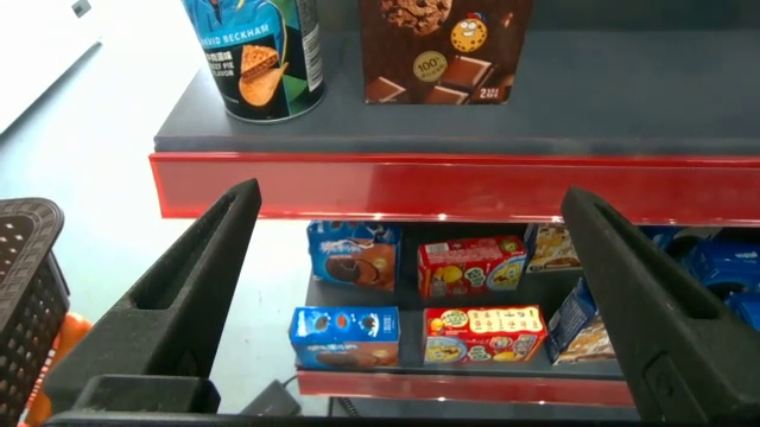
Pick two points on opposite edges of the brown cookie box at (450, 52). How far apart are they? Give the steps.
Real size: about 8.4 cm
Endpoints: (362, 52), (520, 52)
Size in the image = 520 - 362 = 158 px
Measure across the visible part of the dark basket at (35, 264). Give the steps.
Real size: about 12.9 cm
Endpoints: (35, 198), (35, 386)
Size in the image = 386 - 198 = 188 px
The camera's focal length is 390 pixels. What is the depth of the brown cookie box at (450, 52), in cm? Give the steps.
Distance from the camera = focal length * real size / size in the image = 390 * 8.4 / 158 = 20.7 cm
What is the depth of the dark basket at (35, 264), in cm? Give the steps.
Distance from the camera = focal length * real size / size in the image = 390 * 12.9 / 188 = 26.8 cm
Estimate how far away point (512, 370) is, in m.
0.499
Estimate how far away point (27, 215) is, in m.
0.264
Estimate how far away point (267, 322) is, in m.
1.112
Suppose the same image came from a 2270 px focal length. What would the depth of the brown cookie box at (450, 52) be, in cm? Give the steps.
Distance from the camera = focal length * real size / size in the image = 2270 * 8.4 / 158 = 120.7 cm
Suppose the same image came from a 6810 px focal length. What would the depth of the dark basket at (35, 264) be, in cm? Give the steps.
Distance from the camera = focal length * real size / size in the image = 6810 * 12.9 / 188 = 467.3 cm
